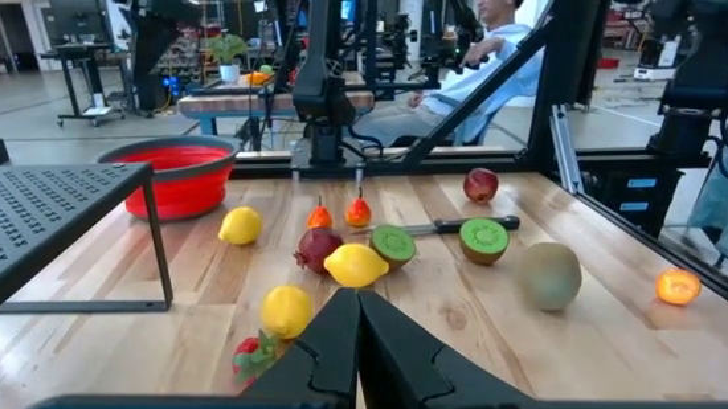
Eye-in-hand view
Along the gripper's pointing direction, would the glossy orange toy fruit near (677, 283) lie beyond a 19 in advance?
no
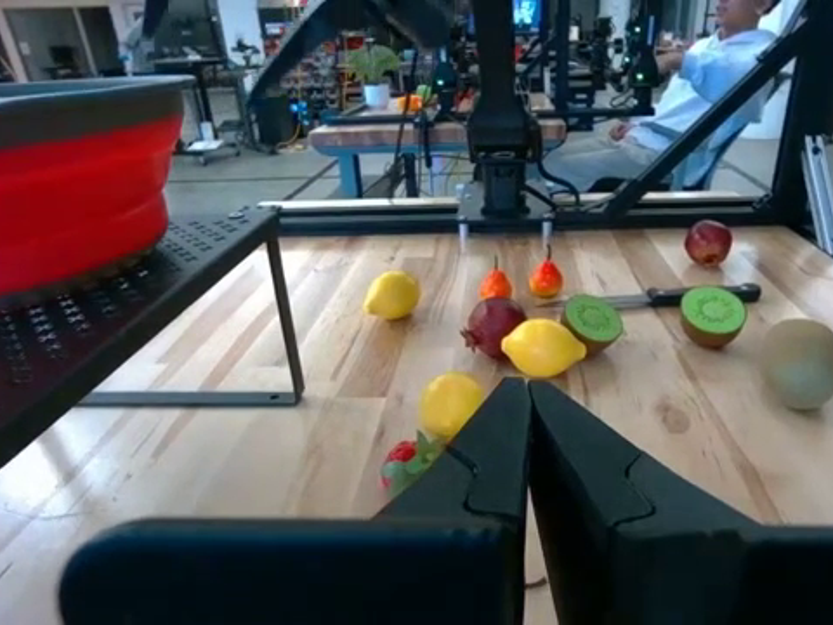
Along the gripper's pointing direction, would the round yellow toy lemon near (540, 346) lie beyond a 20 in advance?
no
